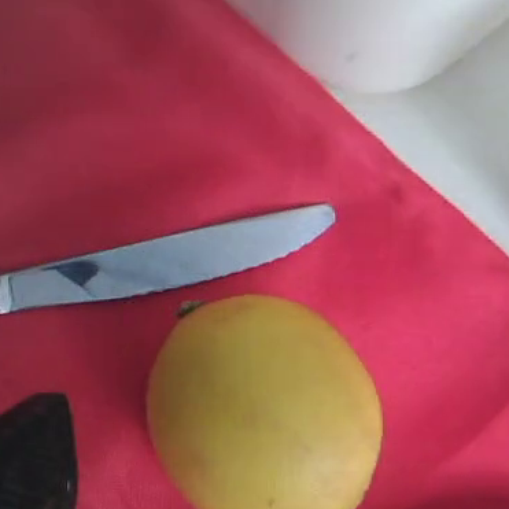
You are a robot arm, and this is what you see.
| Up/down to aim the gripper at the red cloth @ x=87, y=103 (camera frame) | up |
| side offset from the gripper to the red cloth @ x=87, y=103 | left by 7.9 centimeters |
| the red cloth @ x=87, y=103 depth along approach from the jaw tips | 12.4 centimeters |
| the lemon @ x=266, y=406 lateral position vs fingertips | left by 1.5 centimeters |
| fingertips to the lemon @ x=266, y=406 along approach axis | 2.5 centimeters |
